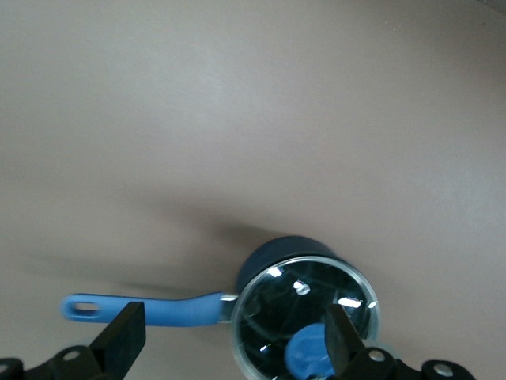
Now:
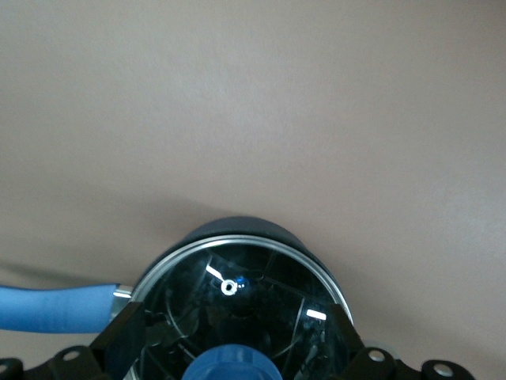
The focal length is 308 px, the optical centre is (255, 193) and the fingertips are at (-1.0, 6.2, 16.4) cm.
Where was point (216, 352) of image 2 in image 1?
[306, 329]
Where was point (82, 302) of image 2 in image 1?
[204, 305]
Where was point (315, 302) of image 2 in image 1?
[353, 295]
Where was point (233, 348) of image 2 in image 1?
[316, 325]
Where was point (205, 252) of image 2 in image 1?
[285, 268]
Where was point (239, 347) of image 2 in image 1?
[320, 324]
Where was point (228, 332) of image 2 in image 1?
[304, 318]
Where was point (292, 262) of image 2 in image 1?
[339, 271]
